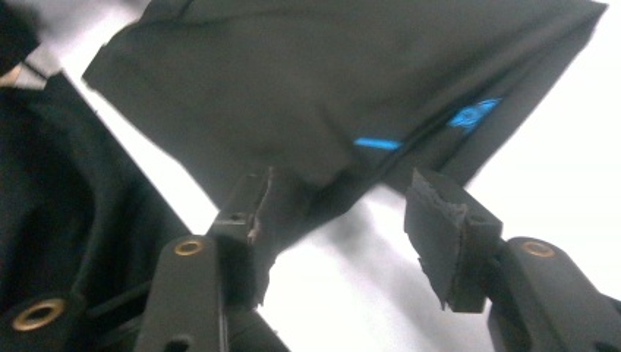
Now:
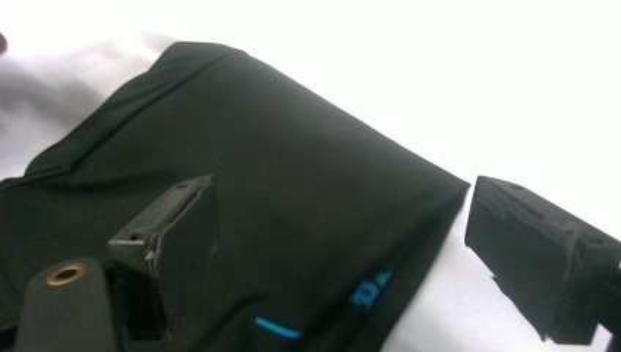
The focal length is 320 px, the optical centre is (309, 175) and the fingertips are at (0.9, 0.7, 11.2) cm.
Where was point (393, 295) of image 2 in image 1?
[501, 118]
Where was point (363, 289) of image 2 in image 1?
[463, 115]
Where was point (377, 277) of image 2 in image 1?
[479, 104]
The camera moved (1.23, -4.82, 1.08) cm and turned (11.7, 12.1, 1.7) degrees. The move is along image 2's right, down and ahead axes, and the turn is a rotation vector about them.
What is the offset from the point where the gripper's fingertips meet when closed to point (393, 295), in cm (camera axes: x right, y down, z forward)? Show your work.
Match in image 1: (501, 118)
Lens distortion: small
With the camera's turn undone = (501, 118) rotated by (-11.7, -12.1, -1.7) degrees = (415, 182)
Shift in y = 182 - 295 = -113 px
Pixels from centre = 182 - 175 = 7 px
Depth = (focal length × move down - pixels from centre × move ahead) / shift = (320 × (-4.82) - 7 × 1.08) / (-113) = (-1542.4 - 7.56) / (-113) = -1549.96 / (-113) = 13.7 cm
Right of the camera = (x - centre x) × depth / focal length = (393 - 309) × 13.7 / 320 = 3.6 cm
Down from the camera = (y - centre y) × depth / focal length = (295 - 175) × 13.7 / 320 = 5.1 cm
Offset = (right, down, depth) - fingertips = (3.6, 5.1, 13.7) - (0.9, 0.7, 11.2) = (2.7, 4.4, 2.5) cm
Between the fingers? no
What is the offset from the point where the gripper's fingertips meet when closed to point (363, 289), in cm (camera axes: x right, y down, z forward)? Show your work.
Match in image 1: (463, 115)
Lens distortion: small
With the camera's turn undone = (463, 115) rotated by (-11.7, -12.1, -1.7) degrees = (384, 180)
Shift in y = 180 - 289 = -109 px
Pixels from centre = 180 - 175 = 5 px
Depth = (focal length × move down - pixels from centre × move ahead) / shift = (320 × (-4.82) - 5 × 1.08) / (-109) = (-1542.4 - 5.4) / (-109) = -1547.8 / (-109) = 14.2 cm
Right of the camera = (x - centre x) × depth / focal length = (363 - 309) × 14.2 / 320 = 2.4 cm
Down from the camera = (y - centre y) × depth / focal length = (289 - 175) × 14.2 / 320 = 5.1 cm
Offset = (right, down, depth) - fingertips = (2.4, 5.1, 14.2) - (0.9, 0.7, 11.2) = (1.5, 4.4, 3.0) cm
Between the fingers? no
